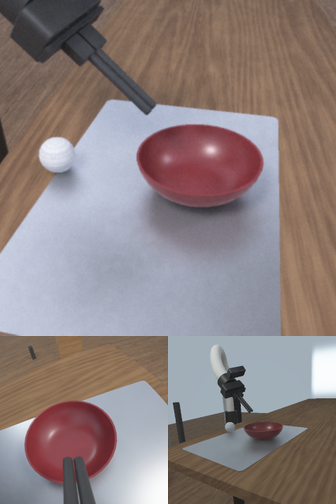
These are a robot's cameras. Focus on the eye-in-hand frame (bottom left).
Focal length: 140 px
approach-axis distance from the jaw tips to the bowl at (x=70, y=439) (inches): 4
